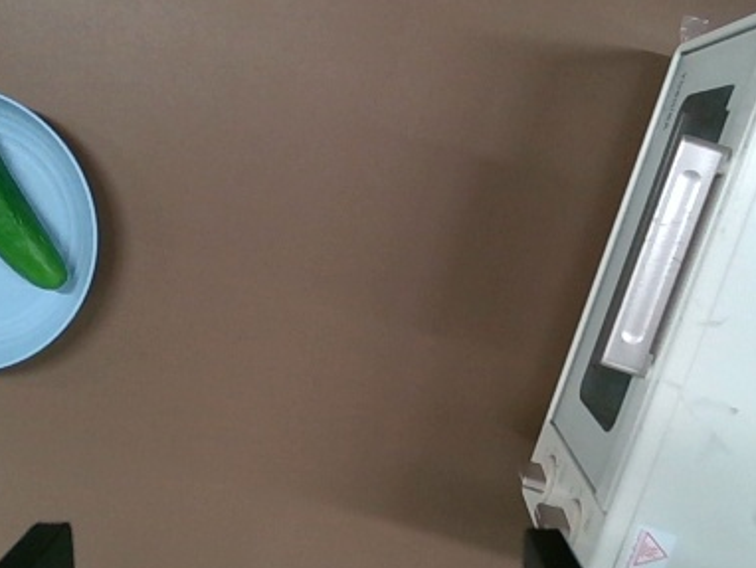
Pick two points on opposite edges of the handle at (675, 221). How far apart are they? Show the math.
True span ≈ 13.2 cm
Edge pixels: (621, 369), (705, 141)
Span in the image = sqrt((705 - 621)^2 + (369 - 141)^2) = 243 px
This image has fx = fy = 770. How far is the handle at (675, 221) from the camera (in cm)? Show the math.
Distance = focal length * true span / span in the image = 770 * 13.2 / 243 = 41.8 cm
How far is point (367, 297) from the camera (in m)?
0.619
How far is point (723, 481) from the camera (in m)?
0.413
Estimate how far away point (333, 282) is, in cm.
61.8
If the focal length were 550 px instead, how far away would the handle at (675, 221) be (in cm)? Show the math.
Distance = focal length * true span / span in the image = 550 * 13.2 / 243 = 29.9 cm
